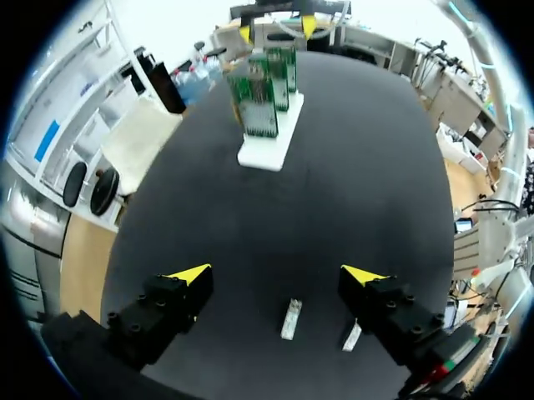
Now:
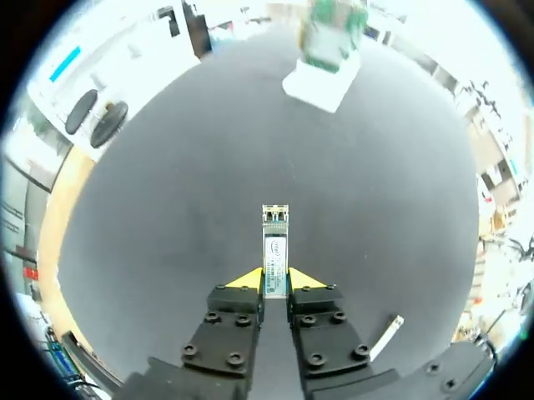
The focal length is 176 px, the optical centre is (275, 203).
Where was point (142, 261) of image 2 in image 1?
hidden
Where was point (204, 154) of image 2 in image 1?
[193, 235]
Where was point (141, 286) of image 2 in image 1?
hidden
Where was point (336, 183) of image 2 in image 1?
[286, 236]
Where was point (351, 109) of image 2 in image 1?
[295, 160]
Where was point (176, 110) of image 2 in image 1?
[162, 197]
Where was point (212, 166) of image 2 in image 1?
[200, 243]
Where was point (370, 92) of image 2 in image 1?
[314, 130]
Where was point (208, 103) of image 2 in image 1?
[183, 188]
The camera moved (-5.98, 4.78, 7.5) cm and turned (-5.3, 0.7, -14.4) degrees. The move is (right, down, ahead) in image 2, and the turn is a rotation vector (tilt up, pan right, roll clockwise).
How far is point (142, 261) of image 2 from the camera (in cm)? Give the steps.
In image 1: hidden, so can't triangulate
Depth by eye ≈ 13.9 cm
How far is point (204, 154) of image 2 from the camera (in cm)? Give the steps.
In image 1: (193, 235)
Lens distortion: too large to triangulate
Depth by eye ≈ 18.1 cm
